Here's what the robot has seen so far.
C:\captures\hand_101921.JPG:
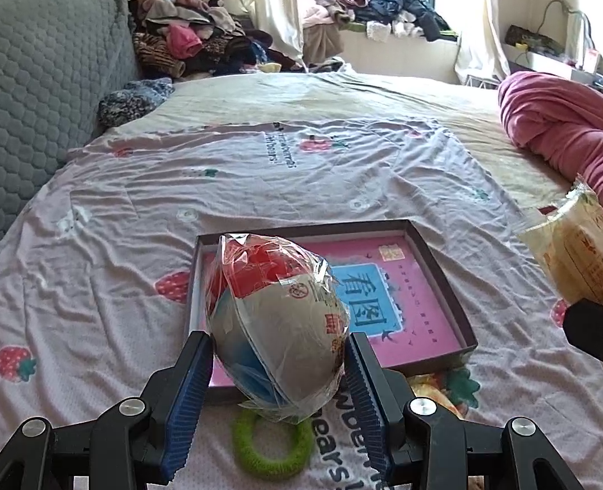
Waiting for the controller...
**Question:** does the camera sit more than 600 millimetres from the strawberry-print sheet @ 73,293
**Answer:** no

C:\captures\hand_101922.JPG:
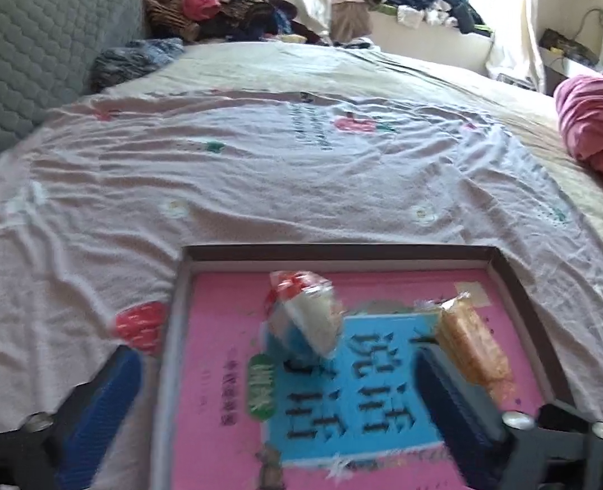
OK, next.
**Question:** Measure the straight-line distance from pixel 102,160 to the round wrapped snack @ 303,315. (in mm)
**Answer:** 390

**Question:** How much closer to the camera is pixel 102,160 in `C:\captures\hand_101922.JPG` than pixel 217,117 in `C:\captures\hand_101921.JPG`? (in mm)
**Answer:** 547

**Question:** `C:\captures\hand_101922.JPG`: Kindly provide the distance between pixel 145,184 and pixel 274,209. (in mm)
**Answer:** 163

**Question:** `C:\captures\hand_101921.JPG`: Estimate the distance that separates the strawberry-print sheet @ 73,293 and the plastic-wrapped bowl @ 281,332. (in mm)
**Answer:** 432

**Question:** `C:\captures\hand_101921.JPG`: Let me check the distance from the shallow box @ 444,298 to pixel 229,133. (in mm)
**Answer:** 632

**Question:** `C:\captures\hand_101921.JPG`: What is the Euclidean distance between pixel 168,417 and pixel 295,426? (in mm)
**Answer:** 248

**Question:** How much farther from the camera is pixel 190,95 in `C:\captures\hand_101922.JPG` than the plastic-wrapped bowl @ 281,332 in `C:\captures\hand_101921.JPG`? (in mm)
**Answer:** 539

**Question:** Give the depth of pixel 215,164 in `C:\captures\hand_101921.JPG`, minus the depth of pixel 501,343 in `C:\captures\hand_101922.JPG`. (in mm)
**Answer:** 411

